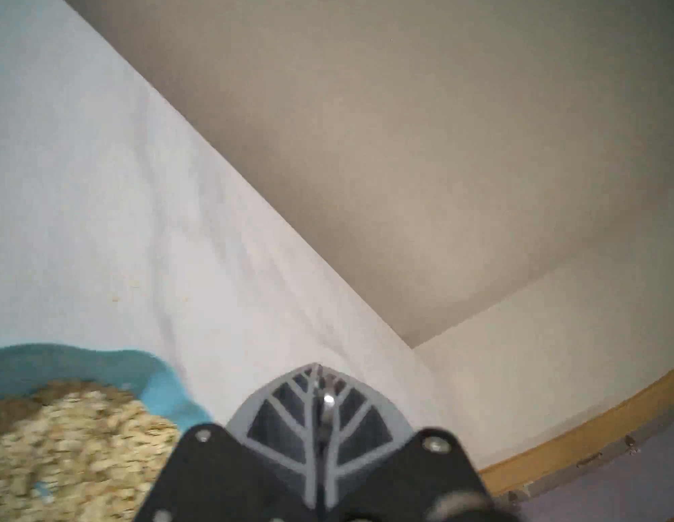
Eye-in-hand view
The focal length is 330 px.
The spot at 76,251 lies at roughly 308 millimetres from the camera.
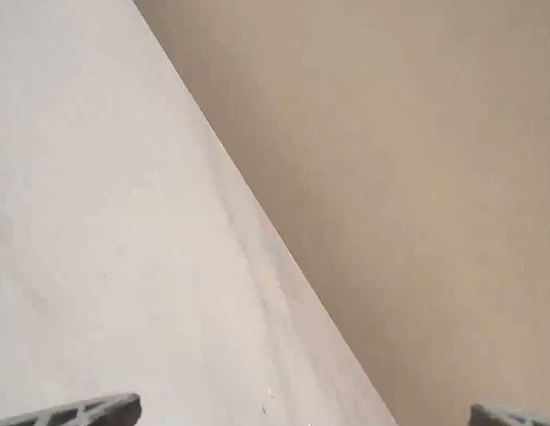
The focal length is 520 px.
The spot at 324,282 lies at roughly 1051 millimetres from the camera.
